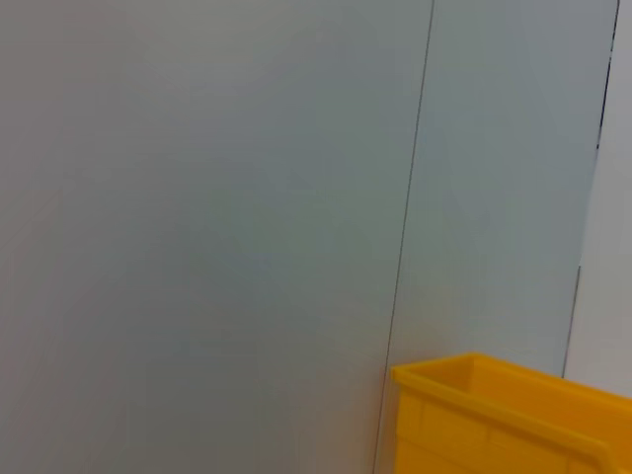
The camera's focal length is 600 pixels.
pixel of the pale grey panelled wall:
(198, 197)
